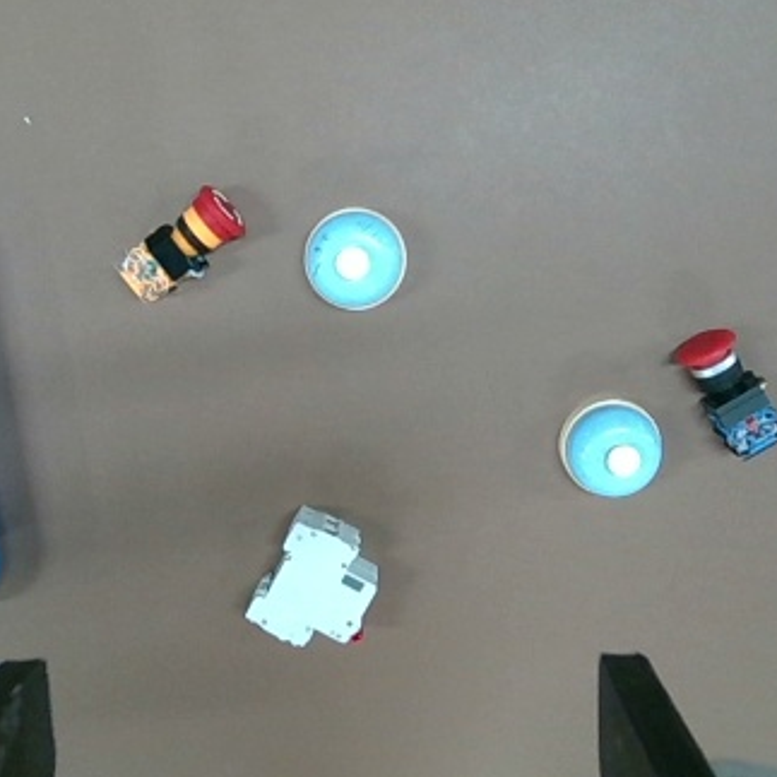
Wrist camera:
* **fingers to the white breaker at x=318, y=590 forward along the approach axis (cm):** 41.4
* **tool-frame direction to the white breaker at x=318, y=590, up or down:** down
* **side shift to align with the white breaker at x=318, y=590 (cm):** left: 2.8
